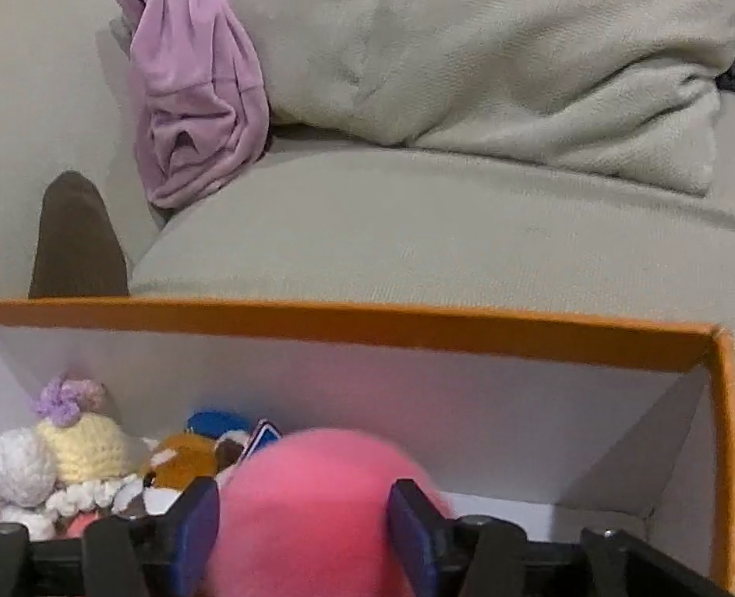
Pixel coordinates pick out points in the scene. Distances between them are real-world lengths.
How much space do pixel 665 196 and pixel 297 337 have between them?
0.245 meters

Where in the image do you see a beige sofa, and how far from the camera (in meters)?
(394,234), 0.340 meters

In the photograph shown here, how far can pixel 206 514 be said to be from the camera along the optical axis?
112mm

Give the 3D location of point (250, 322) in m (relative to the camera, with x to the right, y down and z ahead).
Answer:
(-0.035, 0.007, 0.172)

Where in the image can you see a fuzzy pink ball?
(309, 530)

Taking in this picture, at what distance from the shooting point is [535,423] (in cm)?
16.9

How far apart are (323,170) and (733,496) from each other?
1.135 feet

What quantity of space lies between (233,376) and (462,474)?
0.092 metres

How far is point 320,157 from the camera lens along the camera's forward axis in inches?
16.13

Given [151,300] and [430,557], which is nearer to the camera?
[430,557]

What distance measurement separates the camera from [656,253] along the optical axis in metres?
0.284

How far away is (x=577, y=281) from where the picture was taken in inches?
11.29

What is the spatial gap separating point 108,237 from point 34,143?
105 mm

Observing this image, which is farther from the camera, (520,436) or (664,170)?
(664,170)

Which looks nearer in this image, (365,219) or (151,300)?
(151,300)

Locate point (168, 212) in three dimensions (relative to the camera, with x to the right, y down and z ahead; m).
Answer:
(-0.169, -0.076, 0.480)

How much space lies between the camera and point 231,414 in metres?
0.220

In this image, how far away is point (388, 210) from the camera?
35.4cm

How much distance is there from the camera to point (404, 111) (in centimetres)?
37.4
